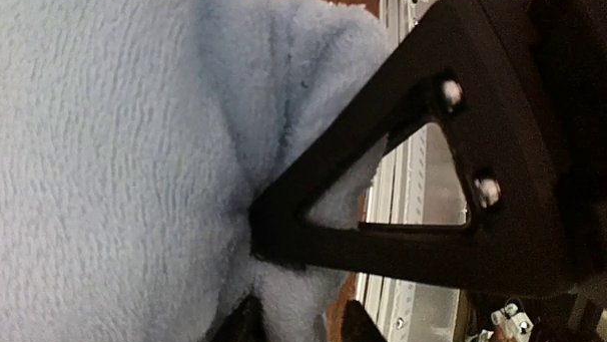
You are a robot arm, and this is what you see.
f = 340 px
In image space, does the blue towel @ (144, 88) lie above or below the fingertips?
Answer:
above
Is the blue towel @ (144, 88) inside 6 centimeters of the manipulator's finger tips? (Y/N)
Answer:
N
